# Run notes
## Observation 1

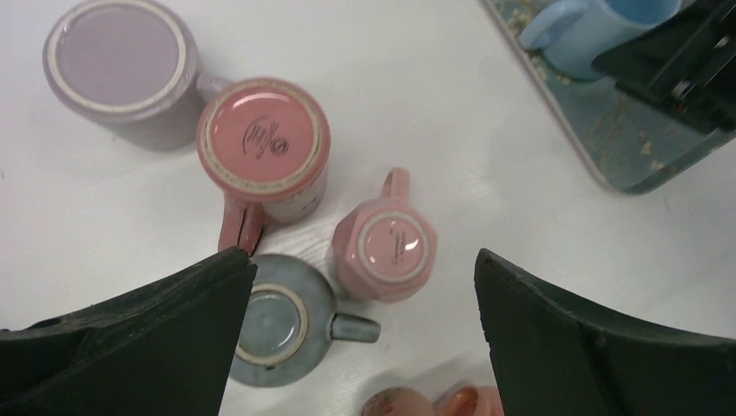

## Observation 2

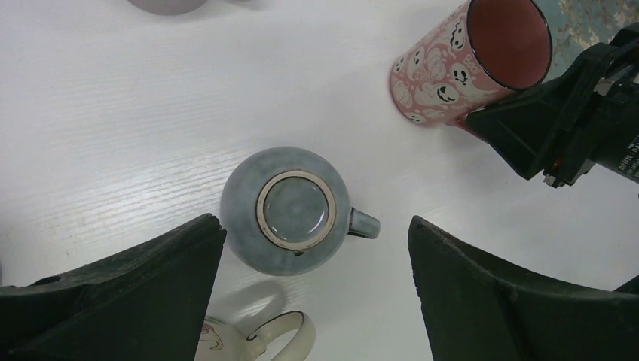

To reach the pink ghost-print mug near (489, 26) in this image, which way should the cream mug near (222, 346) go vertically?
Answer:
Up.
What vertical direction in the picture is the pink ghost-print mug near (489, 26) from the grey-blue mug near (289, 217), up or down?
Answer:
Up.
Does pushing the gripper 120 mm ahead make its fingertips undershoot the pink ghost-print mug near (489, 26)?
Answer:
Yes.
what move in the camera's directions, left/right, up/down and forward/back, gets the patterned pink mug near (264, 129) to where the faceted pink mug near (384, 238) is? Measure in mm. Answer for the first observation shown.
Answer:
Right 79 mm, down 72 mm, forward 2 mm.
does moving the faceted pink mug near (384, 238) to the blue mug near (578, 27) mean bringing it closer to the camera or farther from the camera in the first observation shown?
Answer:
Farther.
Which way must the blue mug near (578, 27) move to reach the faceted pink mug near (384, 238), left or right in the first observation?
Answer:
Left.
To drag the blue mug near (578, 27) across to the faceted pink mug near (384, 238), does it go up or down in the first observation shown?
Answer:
Down.
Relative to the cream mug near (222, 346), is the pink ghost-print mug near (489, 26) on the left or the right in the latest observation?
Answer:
Right.
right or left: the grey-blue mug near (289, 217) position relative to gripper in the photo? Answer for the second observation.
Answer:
Left.
